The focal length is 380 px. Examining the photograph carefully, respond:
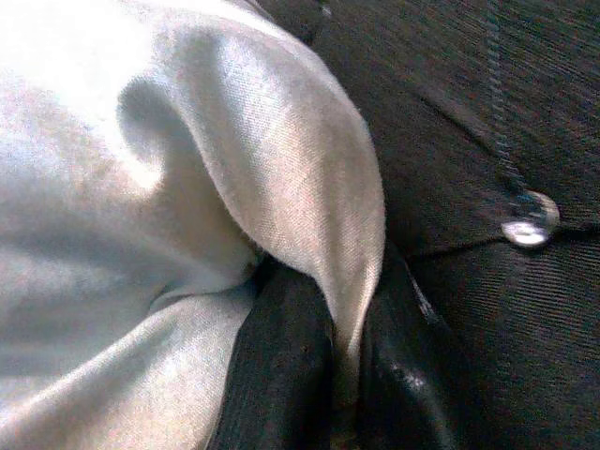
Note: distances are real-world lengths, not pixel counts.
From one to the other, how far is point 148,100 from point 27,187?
0.025 m

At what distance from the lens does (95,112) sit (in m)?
0.066

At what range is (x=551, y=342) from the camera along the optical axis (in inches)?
3.95

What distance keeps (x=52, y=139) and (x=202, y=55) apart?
0.030 m

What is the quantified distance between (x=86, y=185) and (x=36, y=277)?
0.85 inches

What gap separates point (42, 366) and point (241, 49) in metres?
0.073

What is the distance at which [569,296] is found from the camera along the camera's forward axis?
96 millimetres

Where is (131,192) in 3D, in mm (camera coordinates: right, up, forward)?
(-27, 5, 62)

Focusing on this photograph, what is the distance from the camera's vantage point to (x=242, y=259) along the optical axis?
7.1cm

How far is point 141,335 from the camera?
74mm

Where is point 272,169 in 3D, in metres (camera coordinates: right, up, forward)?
(-0.005, 0.008, 0.062)

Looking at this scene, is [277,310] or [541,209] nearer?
[277,310]

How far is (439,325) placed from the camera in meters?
0.063

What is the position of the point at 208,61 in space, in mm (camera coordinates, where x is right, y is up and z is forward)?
(-15, 26, 61)

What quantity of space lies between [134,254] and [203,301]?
0.055 ft

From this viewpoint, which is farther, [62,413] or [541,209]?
[541,209]

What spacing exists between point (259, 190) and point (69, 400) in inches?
2.14

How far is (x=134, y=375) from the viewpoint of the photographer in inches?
2.89

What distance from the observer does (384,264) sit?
0.221 ft

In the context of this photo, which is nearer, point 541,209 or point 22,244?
point 22,244

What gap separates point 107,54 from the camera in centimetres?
6.7
